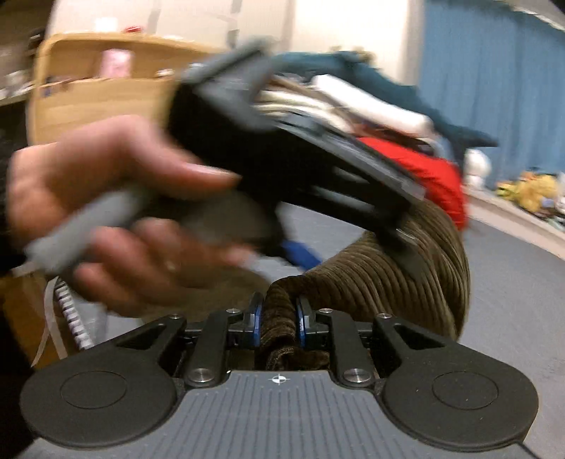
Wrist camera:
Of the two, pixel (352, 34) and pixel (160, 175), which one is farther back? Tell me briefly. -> It's pixel (352, 34).
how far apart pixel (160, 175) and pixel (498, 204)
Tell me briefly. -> About 154 centimetres, straight-line.
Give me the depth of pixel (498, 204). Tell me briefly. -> It's 105 centimetres away.
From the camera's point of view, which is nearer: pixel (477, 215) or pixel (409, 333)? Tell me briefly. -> Pixel (409, 333), it seems.
